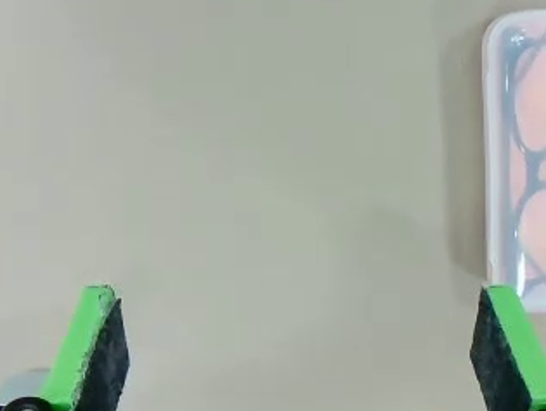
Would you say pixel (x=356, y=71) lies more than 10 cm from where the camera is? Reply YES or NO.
YES
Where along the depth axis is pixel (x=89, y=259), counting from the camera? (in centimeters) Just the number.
34.6
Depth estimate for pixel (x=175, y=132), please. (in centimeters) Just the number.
31.8
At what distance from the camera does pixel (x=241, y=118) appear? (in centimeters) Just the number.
31.5
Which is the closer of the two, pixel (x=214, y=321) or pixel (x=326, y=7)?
pixel (x=326, y=7)
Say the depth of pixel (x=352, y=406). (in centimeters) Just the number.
37.9
